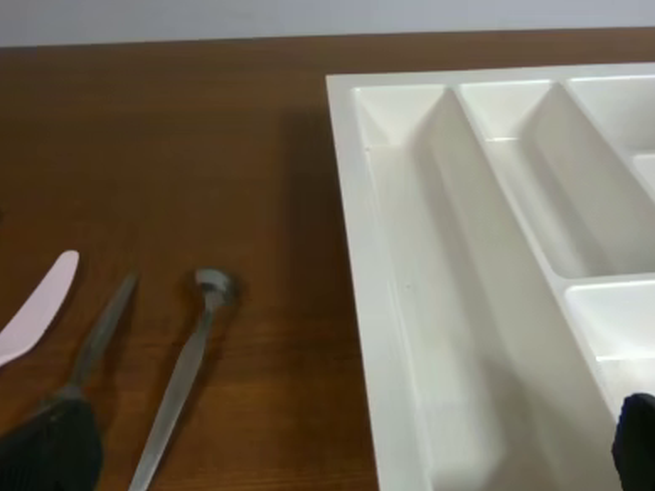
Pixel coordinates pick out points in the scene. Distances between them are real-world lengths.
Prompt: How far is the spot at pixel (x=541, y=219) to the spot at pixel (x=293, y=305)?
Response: 17.5 cm

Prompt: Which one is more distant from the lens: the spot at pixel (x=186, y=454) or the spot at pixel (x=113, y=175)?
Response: The spot at pixel (x=113, y=175)

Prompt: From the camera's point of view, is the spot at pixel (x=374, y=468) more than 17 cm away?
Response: Yep

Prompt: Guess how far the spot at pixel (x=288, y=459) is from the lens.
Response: 24.3 cm

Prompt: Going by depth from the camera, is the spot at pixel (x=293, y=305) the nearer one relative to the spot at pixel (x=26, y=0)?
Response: Yep

